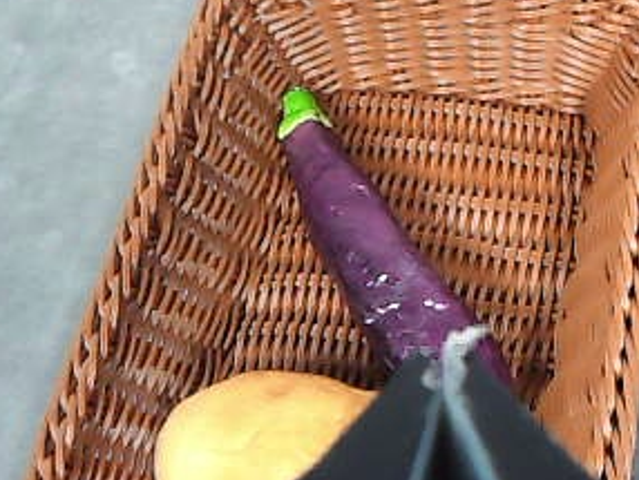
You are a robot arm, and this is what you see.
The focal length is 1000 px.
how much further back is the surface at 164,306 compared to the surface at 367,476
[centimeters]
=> 29.1 centimeters
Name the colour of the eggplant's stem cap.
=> Bright green
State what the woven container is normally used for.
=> It is normally used for holding and carrying things.
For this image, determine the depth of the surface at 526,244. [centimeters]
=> 39.5 centimeters
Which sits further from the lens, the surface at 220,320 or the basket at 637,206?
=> The surface at 220,320
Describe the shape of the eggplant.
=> It is long and slender with rounded sides.
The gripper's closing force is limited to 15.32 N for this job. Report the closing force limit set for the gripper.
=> The gripper's closing force limit is 15.32 N.
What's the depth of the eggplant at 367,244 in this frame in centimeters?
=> 36.6 centimeters
